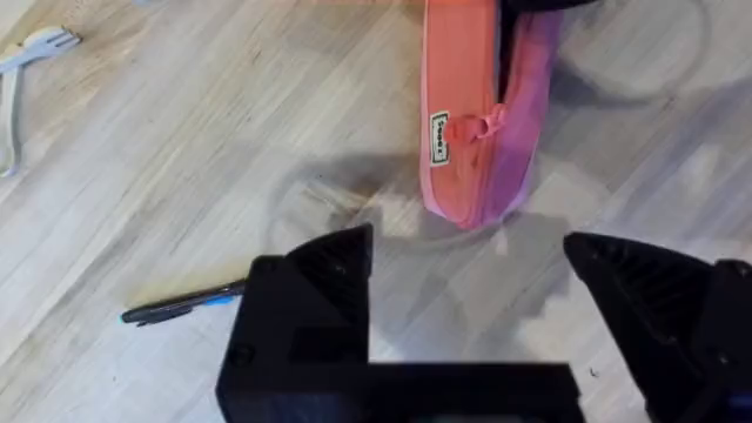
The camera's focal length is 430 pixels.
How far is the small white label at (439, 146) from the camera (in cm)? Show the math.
Real size ≈ 3.6 cm
Edges: (439, 113), (440, 166)
Size in pixels = √((440 - 439)² + (166 - 113)²) = 53 px
Distance = focal length · real size / size in pixels = 430 · 3.6 / 53 = 29.2 cm
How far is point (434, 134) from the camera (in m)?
0.299
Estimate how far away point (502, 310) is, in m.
0.338
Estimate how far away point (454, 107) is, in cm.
27.4
